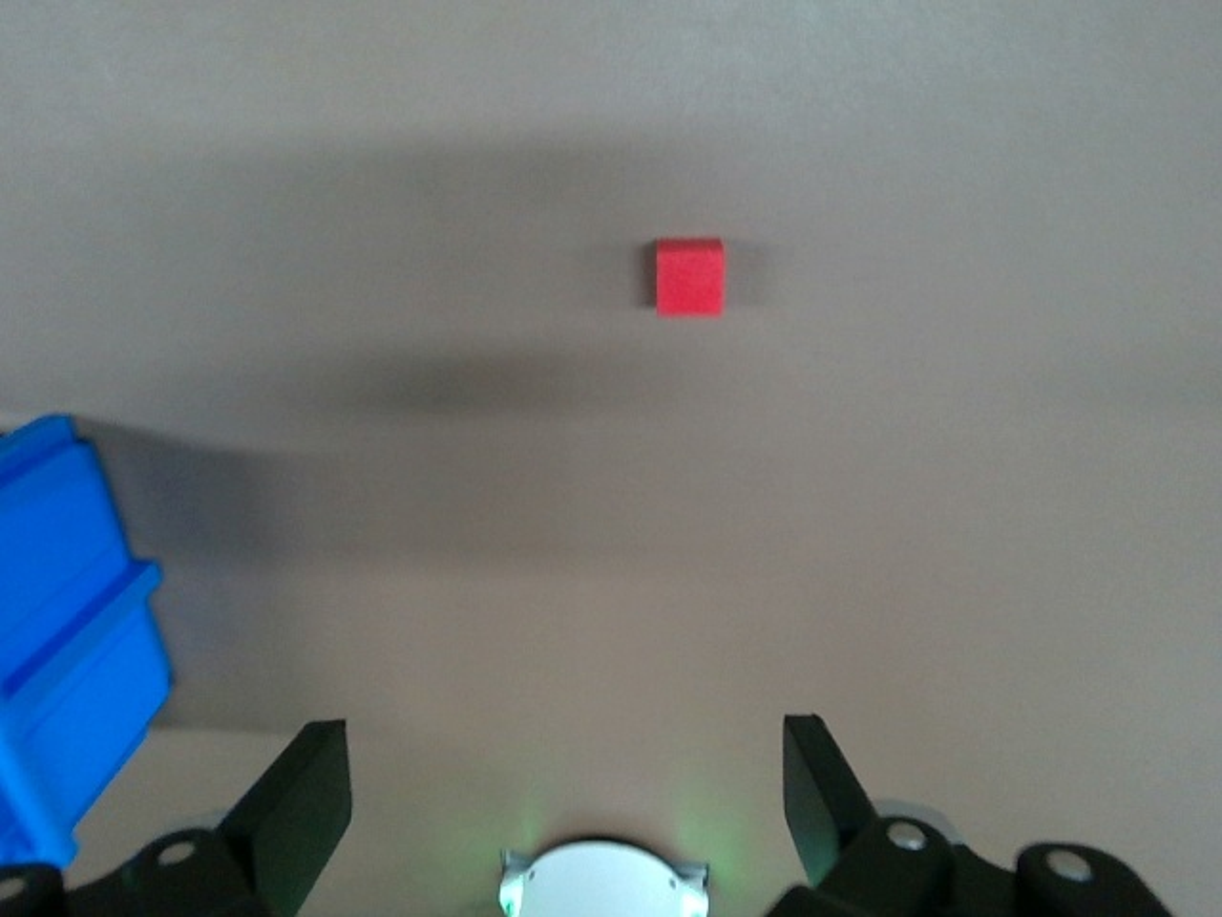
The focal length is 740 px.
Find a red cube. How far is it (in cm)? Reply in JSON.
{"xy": [690, 276], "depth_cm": 38.2}
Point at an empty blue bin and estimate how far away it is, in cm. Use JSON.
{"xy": [67, 612], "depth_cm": 47.7}
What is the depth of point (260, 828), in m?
0.113
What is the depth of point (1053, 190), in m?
0.377
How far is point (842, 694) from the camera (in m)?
0.548
